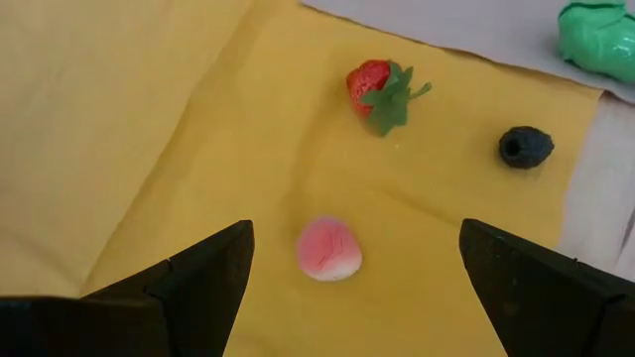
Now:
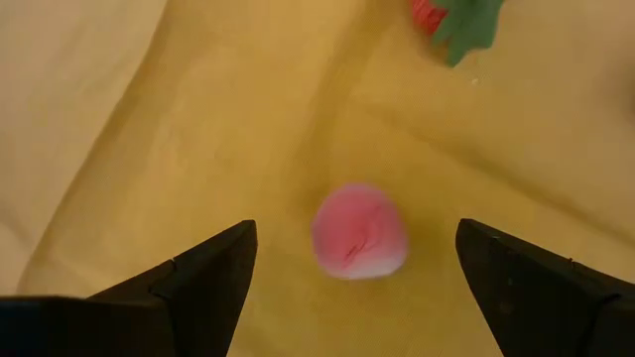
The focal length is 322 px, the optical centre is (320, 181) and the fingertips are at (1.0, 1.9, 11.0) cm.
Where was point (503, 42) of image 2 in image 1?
[413, 123]
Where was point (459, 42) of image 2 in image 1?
[386, 121]
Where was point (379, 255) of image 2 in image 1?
[342, 261]
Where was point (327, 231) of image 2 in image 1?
[306, 246]
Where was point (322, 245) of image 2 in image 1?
[303, 256]
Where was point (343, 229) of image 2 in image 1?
[317, 244]
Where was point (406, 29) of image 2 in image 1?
[351, 114]
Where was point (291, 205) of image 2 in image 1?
[281, 232]
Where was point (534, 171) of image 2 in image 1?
[439, 201]
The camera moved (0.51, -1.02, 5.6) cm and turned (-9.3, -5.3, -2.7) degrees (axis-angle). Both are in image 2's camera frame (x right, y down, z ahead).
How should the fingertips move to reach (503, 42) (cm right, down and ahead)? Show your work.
Same point in image 1: (413, 123)
Lens distortion: small
Corrected for the turn = (413, 123) rotated by (9.3, 5.3, 2.7) degrees = (455, 70)
Shift in x = 455 − 503 = -48 px
Pixels from centre = 455 − 320 = 135 px
Depth = (focal length × move right − pixels from centre × move ahead) ÷ shift = (322 × 0.51 − 135 × 5.6) ÷ (-48) = (164.22 − 756) ÷ (-48) = -591.78 ÷ (-48) = 12.3 cm
Right of the camera = (x − centre x) × depth ÷ focal length = (503 − 320) × 12.3 ÷ 322 = 7.0 cm
Down from the camera = (y − centre y) × depth ÷ focal length = (42 − 181) × 12.3 ÷ 322 = -5.3 cm
Offset = (right, down, depth) − fingertips = (7.0, -5.3, 12.3) − (1.0, 1.9, 11.0) = (6.0, -7.2, 1.3) cm
Would closing now pinch that exact spot? no
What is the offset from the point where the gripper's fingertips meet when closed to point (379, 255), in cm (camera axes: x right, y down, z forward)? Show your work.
Same point in image 1: (342, 261)
Lens distortion: small
Corrected for the turn = (342, 261) rotated by (9.3, 5.3, 2.7) degrees = (369, 209)
Shift in y = 209 − 255 = -46 px
Pixels from centre = 209 − 181 = 28 px
Depth = (focal length × move down − pixels from centre × move ahead) ÷ shift = (322 × (-1.02) − 28 × 5.6) ÷ (-46) = (-328.44 − 156.8) ÷ (-46) = -485.24 ÷ (-46) = 10.5 cm
Right of the camera = (x − centre x) × depth ÷ focal length = (379 − 320) × 10.5 ÷ 322 = 1.9 cm
Down from the camera = (y − centre y) × depth ÷ focal length = (255 − 181) × 10.5 ÷ 322 = 2.4 cm
Offset = (right, down, depth) − fingertips = (1.9, 2.4, 10.5) − (1.0, 1.9, 11.0) = (0.9, 0.5, -0.5) cm
Would closing now pinch that exact spot? yes
